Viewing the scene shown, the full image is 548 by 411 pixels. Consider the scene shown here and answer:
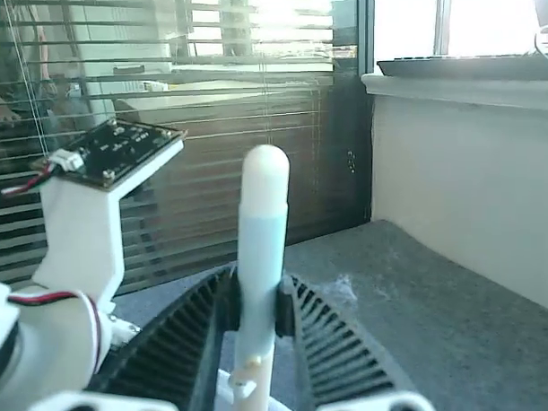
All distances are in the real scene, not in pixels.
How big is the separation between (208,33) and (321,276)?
394 mm

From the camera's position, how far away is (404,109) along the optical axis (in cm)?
62.4

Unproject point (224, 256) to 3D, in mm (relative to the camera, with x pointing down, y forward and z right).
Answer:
(88, 708, -86)

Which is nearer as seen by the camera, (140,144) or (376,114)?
(140,144)

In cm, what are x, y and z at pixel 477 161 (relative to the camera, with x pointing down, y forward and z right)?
(-5.8, 52.6, 26.7)

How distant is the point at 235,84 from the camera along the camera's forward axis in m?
0.63

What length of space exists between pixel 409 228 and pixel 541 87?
0.32 m

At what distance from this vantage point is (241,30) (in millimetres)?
613

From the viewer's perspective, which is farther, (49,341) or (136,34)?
(136,34)

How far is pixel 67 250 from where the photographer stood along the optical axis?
0.474ft

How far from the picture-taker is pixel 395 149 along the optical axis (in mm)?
660

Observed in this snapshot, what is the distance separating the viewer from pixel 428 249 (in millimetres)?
640

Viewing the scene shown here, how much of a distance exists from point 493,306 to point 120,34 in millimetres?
599

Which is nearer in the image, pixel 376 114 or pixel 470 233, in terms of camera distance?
pixel 470 233

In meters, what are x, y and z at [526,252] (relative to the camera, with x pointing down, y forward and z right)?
(0.058, 0.493, 0.310)

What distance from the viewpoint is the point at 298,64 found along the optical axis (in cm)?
66.0

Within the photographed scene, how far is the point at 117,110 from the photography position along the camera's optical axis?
0.58 meters

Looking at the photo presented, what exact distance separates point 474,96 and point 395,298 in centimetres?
26.9

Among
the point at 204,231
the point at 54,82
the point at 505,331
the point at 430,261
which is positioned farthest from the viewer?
the point at 204,231

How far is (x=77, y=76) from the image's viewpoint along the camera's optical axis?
548mm

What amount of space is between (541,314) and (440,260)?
0.504 feet

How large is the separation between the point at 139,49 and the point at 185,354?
0.56 metres

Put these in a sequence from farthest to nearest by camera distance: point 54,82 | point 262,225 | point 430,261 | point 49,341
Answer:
point 430,261
point 54,82
point 49,341
point 262,225
